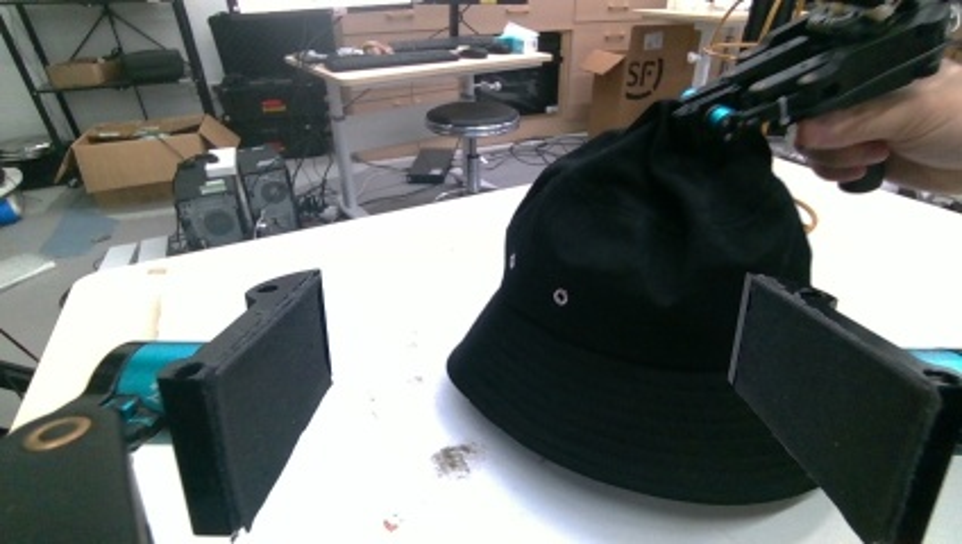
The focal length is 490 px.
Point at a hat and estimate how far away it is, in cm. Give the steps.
Location: (656, 216)
Endpoints: (625, 133), (631, 489)
Size in the image = sqrt((631 - 625)**2 + (489 - 133)**2) = 356 px
Real size ~ 20.1 cm
Depth = focal length * real size / size in the image = 490 * 20.1 / 356 = 27.7 cm
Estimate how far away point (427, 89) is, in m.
2.333
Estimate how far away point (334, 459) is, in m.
0.303
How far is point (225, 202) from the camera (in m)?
1.482
